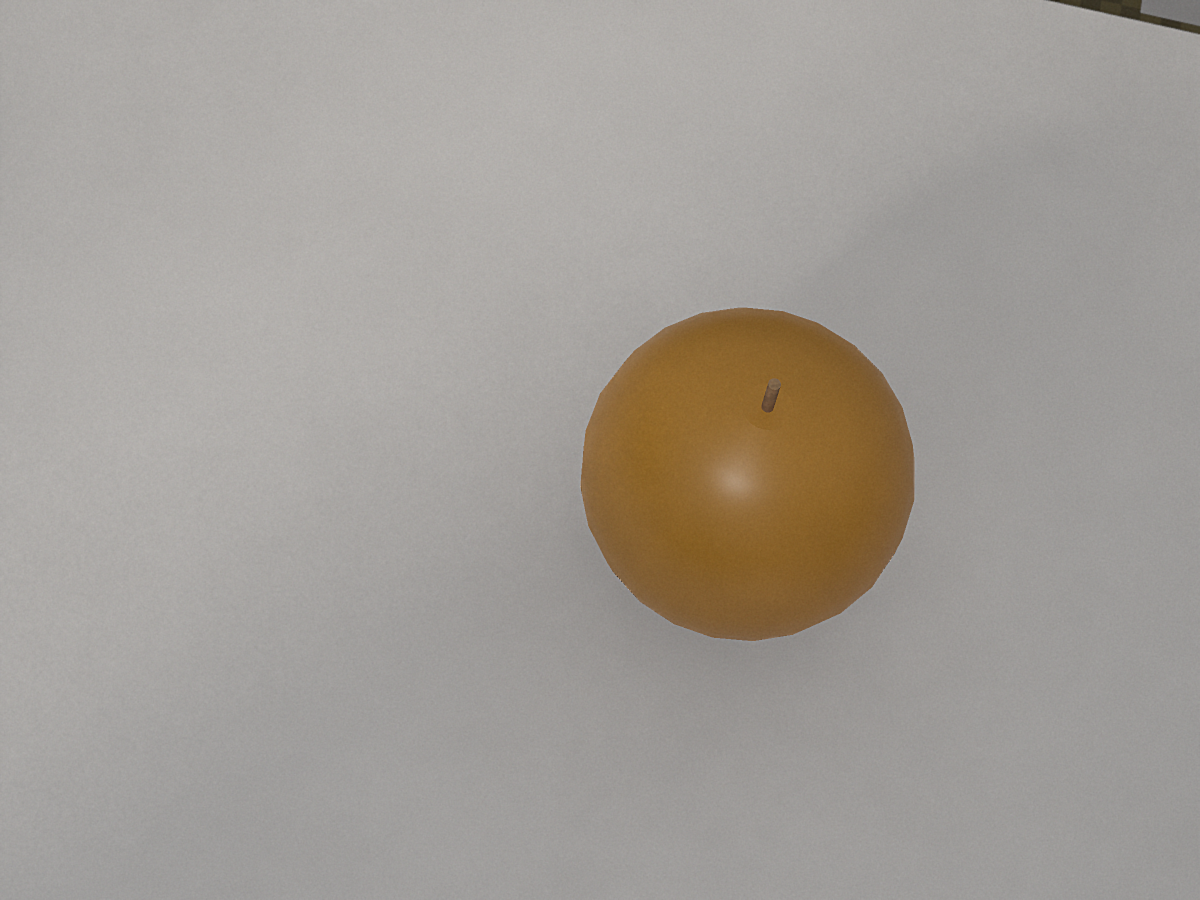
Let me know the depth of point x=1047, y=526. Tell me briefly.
About 18.3 in from the camera.
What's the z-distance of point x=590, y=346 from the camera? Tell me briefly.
Somewhere near 18.8 in.
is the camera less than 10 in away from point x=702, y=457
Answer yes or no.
No.
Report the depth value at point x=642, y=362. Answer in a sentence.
It's about 16.4 in away.
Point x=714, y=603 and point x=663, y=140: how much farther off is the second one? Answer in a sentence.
Point x=663, y=140 sits 3.7 in further back.
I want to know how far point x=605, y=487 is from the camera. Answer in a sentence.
Point x=605, y=487 sits about 16.2 in away.
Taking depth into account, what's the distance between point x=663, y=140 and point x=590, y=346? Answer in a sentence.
I get 2.4 in.
